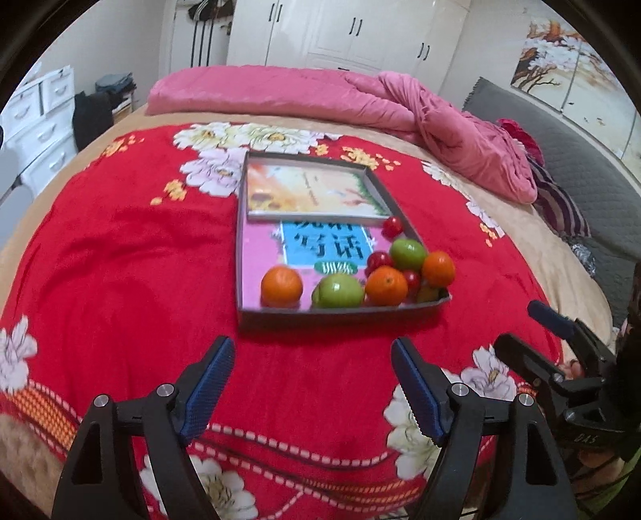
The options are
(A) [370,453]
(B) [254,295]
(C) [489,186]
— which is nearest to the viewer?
(A) [370,453]

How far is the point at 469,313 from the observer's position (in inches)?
10.74

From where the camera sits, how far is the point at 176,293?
0.214 meters

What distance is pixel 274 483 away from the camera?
13.6 centimetres

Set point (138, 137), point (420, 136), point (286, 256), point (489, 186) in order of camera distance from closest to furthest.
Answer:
point (286, 256) → point (138, 137) → point (489, 186) → point (420, 136)

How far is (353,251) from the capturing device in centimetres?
30.0

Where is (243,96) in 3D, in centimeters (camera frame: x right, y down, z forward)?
(-21.2, -52.4, 56.9)

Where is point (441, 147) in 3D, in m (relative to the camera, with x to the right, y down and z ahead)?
(0.402, -0.406, 0.641)

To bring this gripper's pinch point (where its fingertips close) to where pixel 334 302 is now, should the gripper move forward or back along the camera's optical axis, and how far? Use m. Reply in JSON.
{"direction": "forward", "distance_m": 0.081}

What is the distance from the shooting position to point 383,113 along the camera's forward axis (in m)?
0.678

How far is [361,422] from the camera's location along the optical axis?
0.588 ft

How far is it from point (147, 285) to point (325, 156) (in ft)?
1.306

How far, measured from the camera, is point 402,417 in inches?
7.34

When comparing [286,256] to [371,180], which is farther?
[371,180]

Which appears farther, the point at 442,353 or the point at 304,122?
the point at 304,122

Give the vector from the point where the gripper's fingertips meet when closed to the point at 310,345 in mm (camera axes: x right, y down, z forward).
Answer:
(-5, 30, 84)

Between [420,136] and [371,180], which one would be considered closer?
[371,180]

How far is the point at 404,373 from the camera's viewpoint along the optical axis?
0.096 m

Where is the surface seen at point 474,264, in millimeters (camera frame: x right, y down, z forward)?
(265, -16, 352)

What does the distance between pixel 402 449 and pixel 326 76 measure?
1.338m

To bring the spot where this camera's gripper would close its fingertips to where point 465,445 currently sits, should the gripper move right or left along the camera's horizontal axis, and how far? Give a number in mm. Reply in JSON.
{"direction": "right", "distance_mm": 43}

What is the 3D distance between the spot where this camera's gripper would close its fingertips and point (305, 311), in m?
0.067

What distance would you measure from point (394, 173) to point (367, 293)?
13.84 inches

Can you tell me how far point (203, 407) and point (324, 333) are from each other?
0.518 ft

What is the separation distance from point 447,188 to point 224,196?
0.469 metres

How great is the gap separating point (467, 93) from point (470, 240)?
9.096 ft

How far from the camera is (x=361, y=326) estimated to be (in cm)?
23.9
